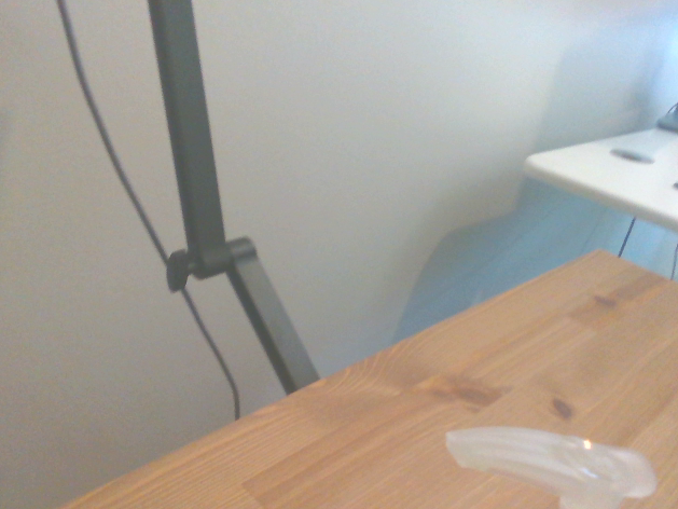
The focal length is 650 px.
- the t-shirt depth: not in frame
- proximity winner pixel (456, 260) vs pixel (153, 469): pixel (153, 469)
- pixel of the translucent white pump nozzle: (556, 461)
